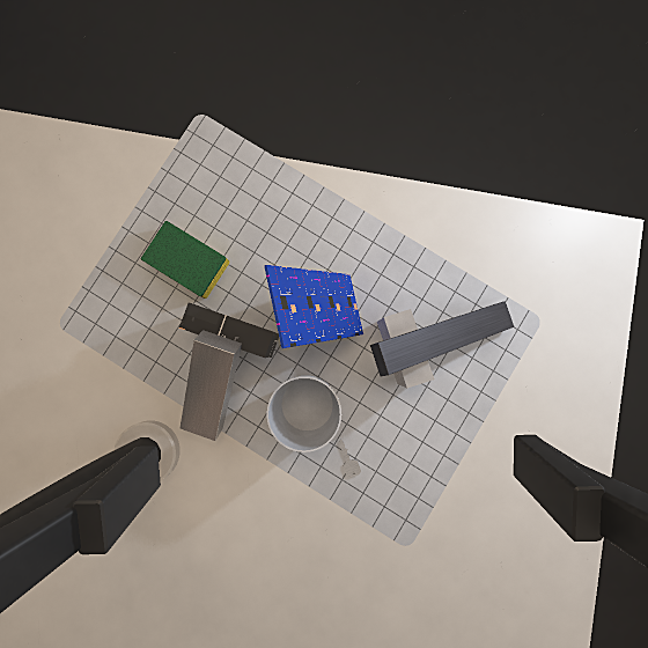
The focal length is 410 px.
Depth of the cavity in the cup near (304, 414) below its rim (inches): 4
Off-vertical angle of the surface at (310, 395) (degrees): 90
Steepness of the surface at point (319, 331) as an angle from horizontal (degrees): 59
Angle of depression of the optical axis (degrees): 86
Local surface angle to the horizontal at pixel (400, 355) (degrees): 28
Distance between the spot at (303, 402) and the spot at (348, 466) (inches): 5
